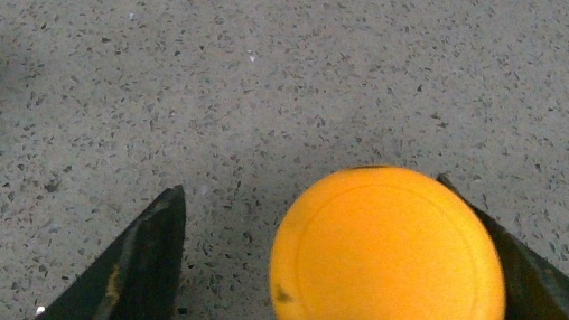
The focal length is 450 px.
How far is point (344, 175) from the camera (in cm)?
8.1
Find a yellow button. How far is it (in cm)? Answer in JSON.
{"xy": [386, 275], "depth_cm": 6.9}
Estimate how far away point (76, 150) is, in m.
0.158
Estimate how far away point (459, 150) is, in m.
0.171
